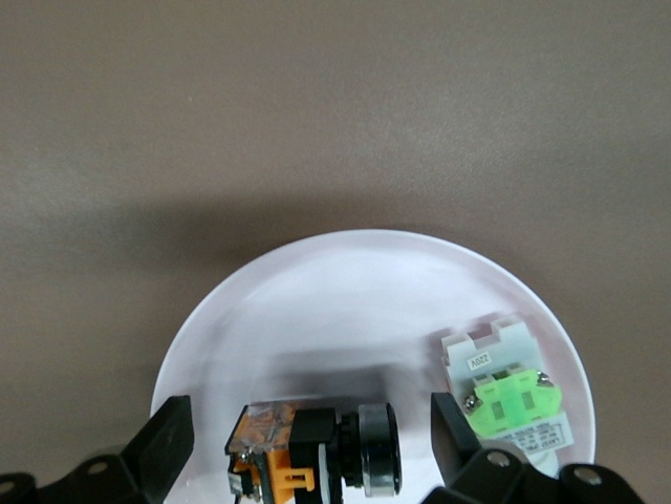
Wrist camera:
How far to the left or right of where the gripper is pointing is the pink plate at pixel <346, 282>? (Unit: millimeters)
right: 15 millimeters
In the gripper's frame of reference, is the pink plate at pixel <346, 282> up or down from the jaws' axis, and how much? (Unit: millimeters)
up: 46 millimeters
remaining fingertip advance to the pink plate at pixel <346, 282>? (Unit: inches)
0.5 inches
